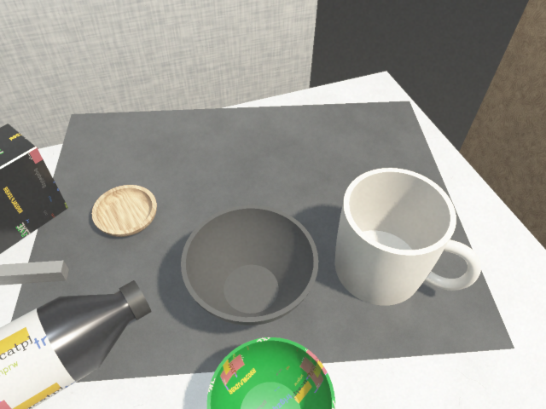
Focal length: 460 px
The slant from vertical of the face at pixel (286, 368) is 44 degrees.
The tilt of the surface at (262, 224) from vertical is 24 degrees.
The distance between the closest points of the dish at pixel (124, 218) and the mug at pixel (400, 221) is 18.1 cm.
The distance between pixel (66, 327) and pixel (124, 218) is 15.5 cm.
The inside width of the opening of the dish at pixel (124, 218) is 5.5 cm.
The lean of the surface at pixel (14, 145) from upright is 90 degrees.
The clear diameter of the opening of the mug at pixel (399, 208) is 8.0 cm.
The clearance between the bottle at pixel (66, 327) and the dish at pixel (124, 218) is 7.0 cm.
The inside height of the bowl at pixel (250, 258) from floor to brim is 5.1 cm.
